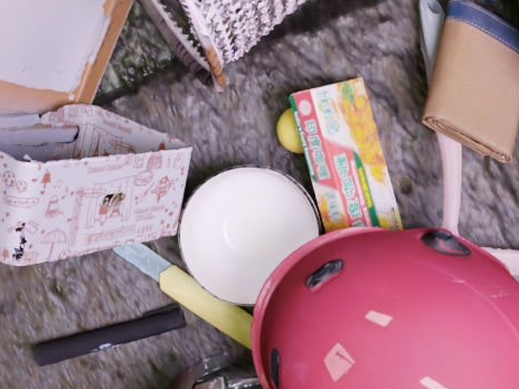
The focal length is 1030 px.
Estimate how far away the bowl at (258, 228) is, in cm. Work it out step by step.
Endpoints: (291, 177), (194, 279)
True size: about 11.8 cm
Size in the image = sqrt((291 - 194)^2 + (279 - 177)^2) = 141 px
Distance = focal length * true size / size in the image = 1030 * 11.8 / 141 = 86.2 cm
